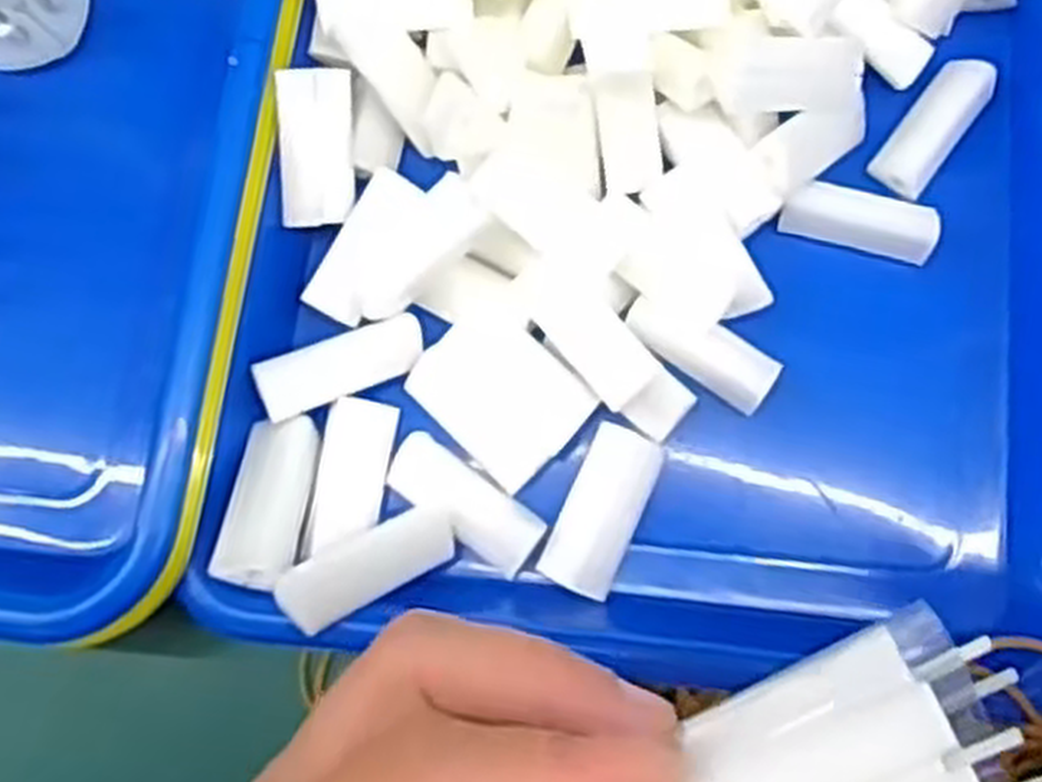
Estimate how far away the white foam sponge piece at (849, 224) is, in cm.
33.8
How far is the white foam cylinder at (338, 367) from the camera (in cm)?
31.6
